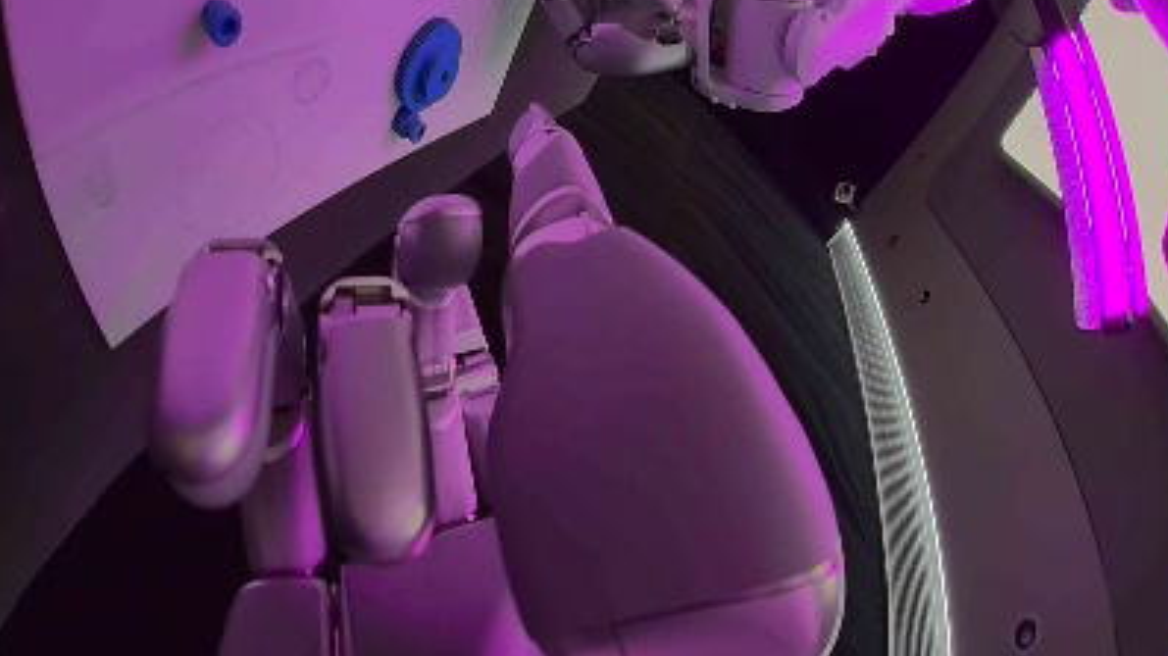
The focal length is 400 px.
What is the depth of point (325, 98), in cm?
20.6
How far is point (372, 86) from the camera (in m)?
0.237
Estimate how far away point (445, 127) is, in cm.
36.6
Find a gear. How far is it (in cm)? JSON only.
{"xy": [433, 57], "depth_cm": 25.6}
